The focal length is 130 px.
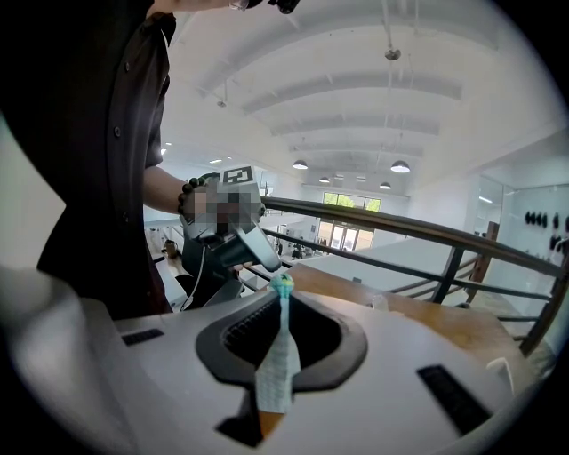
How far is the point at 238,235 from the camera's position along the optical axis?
0.181 meters

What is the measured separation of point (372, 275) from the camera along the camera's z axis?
5.964ft

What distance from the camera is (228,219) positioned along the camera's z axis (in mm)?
195

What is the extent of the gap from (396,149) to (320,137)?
8.984ft

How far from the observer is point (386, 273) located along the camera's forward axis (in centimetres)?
170.9

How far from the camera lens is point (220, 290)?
1.562 ft

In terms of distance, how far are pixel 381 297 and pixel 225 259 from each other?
0.436 meters

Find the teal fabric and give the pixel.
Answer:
(277,361)

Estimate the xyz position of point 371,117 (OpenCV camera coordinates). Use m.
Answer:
(2.439, -2.967, 2.750)

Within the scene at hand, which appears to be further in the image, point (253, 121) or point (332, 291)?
point (253, 121)

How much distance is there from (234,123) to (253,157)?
149.3 centimetres

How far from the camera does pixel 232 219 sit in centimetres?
19.1

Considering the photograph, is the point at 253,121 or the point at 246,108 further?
the point at 253,121

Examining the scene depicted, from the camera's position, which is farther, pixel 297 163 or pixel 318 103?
pixel 297 163

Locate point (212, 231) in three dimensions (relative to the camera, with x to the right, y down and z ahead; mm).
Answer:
(-113, 13, 198)

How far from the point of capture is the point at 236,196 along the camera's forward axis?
0.665ft

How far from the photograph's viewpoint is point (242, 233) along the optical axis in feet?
0.593

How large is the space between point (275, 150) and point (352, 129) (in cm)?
313.2
